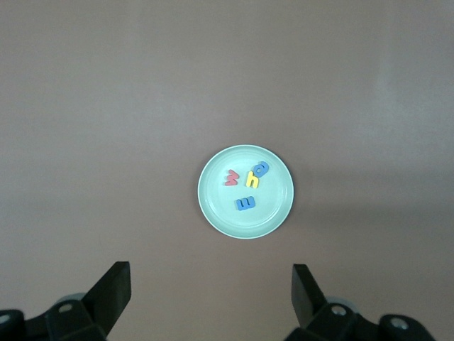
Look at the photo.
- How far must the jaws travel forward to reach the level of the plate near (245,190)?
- 43.1 centimetres
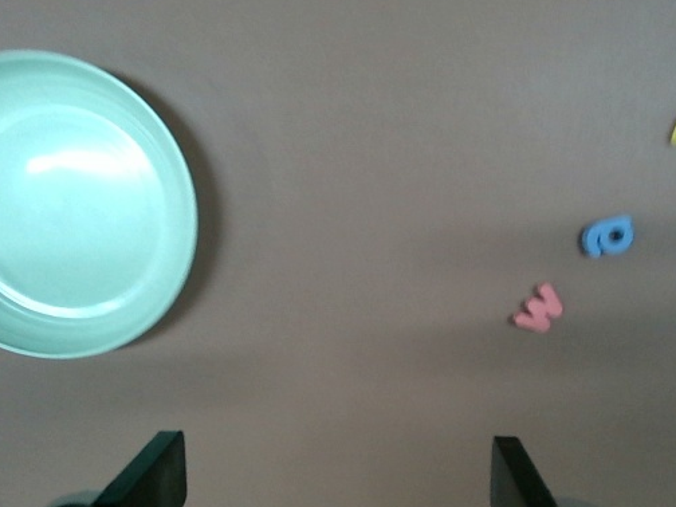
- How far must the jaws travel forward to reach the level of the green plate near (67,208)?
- 19.9 centimetres
